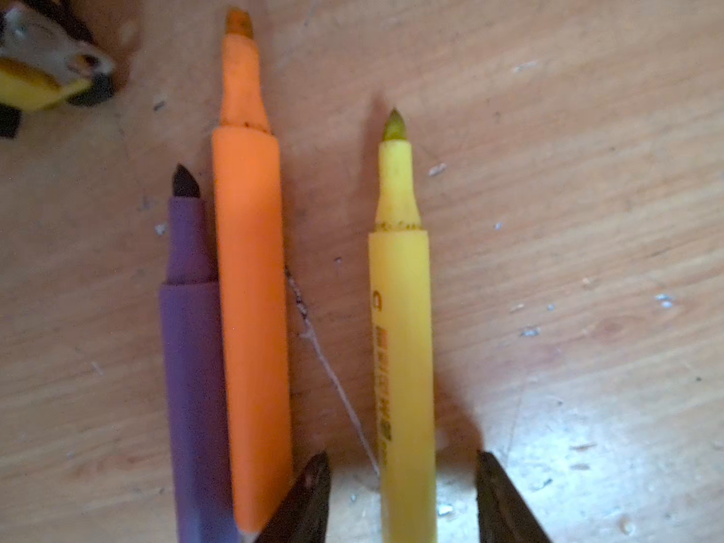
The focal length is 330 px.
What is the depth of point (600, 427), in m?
0.10
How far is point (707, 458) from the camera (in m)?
0.10
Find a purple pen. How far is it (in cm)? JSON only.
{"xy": [192, 408], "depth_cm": 8.4}
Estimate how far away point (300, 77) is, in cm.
8.5
